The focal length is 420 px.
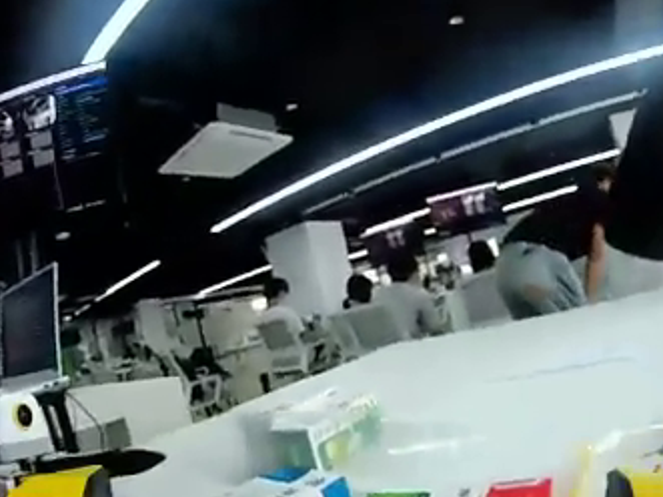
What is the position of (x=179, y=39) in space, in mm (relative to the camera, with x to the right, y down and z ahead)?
(-1019, -1410, 2460)

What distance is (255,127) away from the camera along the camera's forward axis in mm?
3408

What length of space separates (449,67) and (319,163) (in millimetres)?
1718

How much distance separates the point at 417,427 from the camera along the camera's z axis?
0.455 metres

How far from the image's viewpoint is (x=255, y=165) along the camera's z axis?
4.123 meters

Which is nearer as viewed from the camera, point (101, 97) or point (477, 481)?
point (477, 481)

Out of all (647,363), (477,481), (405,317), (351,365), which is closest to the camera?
(477,481)

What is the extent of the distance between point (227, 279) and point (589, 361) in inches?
185.87

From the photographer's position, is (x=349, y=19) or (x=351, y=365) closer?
(x=351, y=365)

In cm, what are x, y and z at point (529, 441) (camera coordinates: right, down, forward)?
(17.8, 17.1, 32.2)

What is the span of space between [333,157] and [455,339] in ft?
11.771

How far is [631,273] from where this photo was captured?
0.972 metres

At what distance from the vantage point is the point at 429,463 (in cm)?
34.5

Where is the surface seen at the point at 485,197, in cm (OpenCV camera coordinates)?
(153.1, -53.0, 402.8)

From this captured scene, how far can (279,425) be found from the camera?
39.4 centimetres

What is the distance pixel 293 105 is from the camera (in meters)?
3.571

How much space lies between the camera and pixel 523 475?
26.5 cm

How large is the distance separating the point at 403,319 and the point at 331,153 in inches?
93.64

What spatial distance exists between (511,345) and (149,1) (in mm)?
2108

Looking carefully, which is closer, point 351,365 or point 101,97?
point 101,97

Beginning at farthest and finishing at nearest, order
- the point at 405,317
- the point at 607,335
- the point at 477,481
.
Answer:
the point at 405,317 → the point at 607,335 → the point at 477,481

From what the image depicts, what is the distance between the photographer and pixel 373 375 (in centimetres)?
87.2

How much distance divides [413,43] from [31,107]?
3.013 metres
